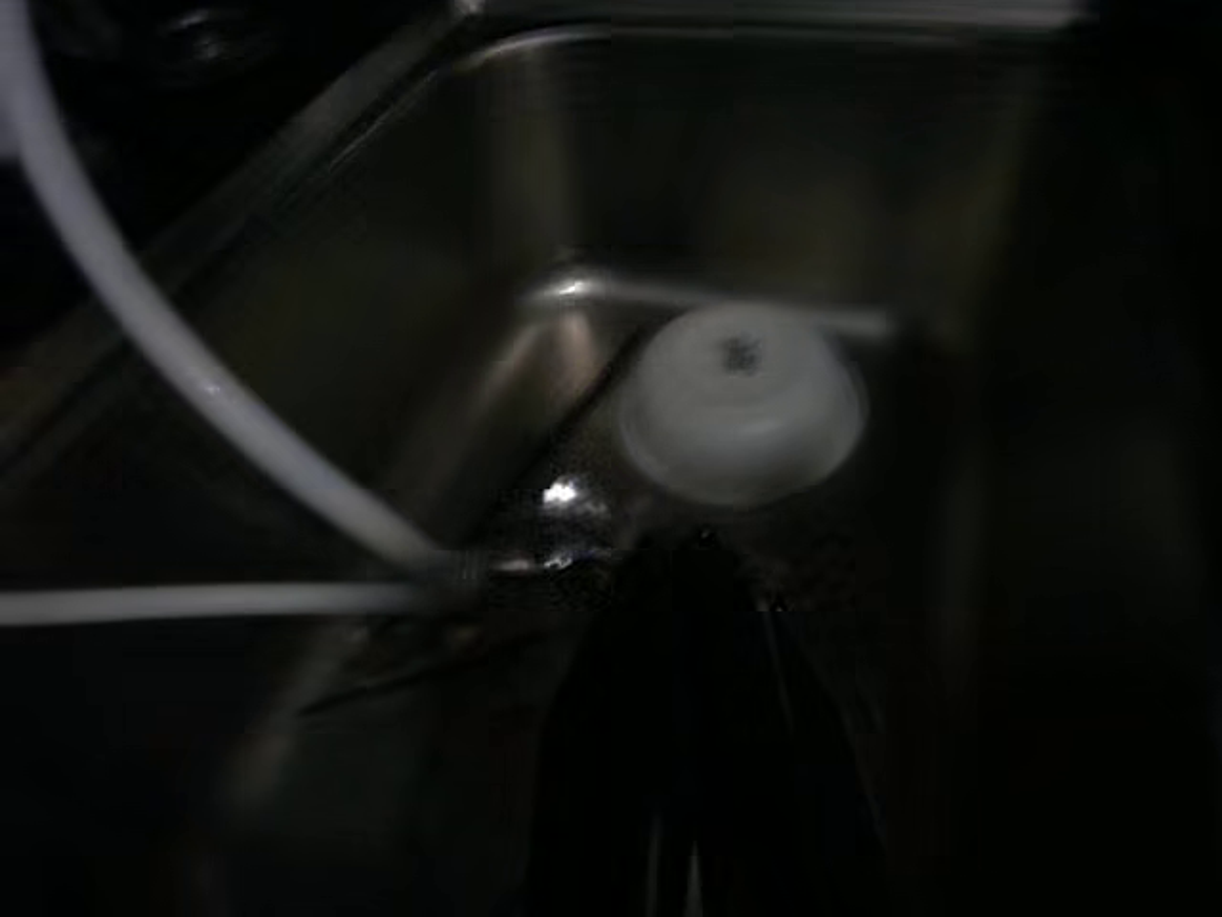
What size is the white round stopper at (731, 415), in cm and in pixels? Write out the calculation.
Actual span: about 13.9 cm
Opposite edges: (658, 486), (818, 333)
Span in pixels = sqrt((818 - 658)^2 + (486 - 333)^2) = 221 px
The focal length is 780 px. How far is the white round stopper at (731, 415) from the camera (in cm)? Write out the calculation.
Depth = focal length * actual span / span in pixels = 780 * 13.9 / 221 = 49.1 cm
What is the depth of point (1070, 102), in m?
0.374
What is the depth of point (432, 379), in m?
0.483
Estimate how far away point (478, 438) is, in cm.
49.2
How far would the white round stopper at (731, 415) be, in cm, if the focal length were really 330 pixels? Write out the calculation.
Depth = focal length * actual span / span in pixels = 330 * 13.9 / 221 = 20.8 cm
